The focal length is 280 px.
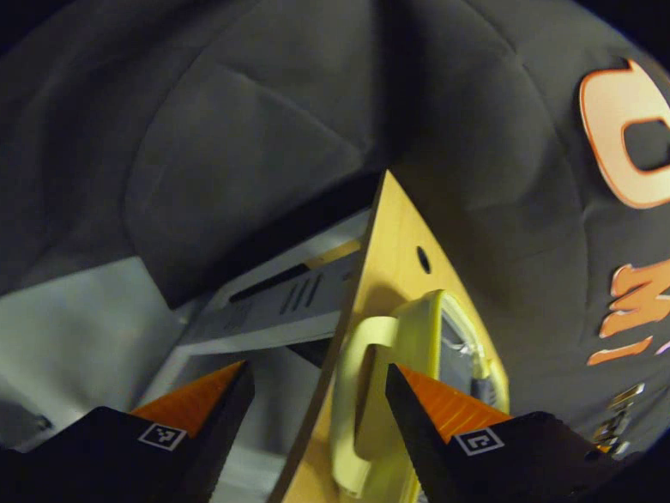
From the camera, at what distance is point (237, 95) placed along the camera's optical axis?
364 mm

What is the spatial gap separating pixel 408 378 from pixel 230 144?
47.7 cm

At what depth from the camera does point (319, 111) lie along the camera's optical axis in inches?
15.95

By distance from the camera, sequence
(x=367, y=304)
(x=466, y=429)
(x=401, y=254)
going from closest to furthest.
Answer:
(x=466, y=429), (x=367, y=304), (x=401, y=254)

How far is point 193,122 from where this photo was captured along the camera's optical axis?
37.8cm

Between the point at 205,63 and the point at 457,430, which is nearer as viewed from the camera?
the point at 457,430

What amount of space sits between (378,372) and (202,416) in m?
0.146

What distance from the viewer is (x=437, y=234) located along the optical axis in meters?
0.559

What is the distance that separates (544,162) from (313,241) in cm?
55.8

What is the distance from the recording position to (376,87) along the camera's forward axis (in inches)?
14.19

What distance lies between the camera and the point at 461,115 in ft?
1.133

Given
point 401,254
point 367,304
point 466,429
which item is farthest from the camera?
point 401,254

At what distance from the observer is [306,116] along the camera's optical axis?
16.27 inches

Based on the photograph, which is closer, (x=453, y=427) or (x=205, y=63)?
(x=453, y=427)

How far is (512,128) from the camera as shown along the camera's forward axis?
1.032ft

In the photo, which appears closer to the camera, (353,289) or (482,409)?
(482,409)

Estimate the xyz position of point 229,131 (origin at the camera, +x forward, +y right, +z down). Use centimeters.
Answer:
(41.1, -18.0, -23.8)

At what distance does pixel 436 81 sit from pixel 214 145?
38.9 centimetres

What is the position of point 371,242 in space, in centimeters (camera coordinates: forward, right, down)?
(34.0, 4.6, -1.3)

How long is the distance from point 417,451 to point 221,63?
1.752ft

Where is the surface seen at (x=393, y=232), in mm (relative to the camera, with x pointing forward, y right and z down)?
(408, 89, -33)

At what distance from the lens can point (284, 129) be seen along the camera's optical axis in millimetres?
429

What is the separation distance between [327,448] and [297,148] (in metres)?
0.495
